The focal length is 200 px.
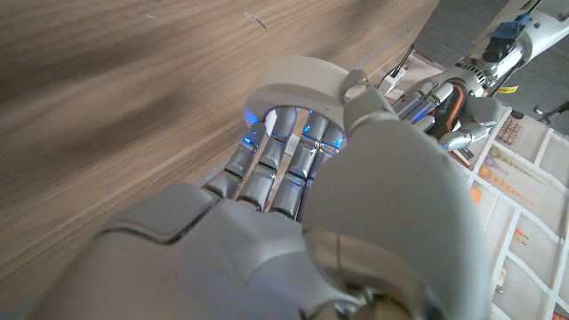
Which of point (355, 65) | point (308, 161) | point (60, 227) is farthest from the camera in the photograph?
point (355, 65)

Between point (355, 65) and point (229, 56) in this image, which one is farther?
point (355, 65)

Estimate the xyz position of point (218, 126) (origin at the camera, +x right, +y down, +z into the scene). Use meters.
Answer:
(-0.099, -0.053, 0.279)

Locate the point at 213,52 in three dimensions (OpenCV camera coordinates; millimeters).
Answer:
(-76, -109, 202)

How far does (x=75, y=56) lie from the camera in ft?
0.430

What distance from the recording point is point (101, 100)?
15.8 centimetres

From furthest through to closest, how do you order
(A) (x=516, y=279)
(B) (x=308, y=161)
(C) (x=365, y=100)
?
1. (A) (x=516, y=279)
2. (B) (x=308, y=161)
3. (C) (x=365, y=100)

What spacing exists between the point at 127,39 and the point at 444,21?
1.250 meters

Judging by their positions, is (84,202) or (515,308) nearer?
(84,202)

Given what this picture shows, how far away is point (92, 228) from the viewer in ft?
0.765

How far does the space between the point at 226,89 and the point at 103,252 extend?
227 mm

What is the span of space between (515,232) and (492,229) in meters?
0.079

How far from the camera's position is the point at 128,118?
182 millimetres

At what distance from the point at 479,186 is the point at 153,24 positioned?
0.983 m

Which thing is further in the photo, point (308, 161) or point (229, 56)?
point (229, 56)

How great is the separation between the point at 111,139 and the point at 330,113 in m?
0.198

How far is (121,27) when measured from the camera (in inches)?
5.46

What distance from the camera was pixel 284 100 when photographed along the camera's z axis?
13.5 centimetres

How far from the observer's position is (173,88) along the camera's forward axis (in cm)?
19.5

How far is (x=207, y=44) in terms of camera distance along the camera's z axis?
19.2cm

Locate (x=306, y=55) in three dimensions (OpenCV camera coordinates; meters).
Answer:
(0.030, -0.170, 0.326)

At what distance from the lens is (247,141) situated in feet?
0.475

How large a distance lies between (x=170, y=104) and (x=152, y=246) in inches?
7.52
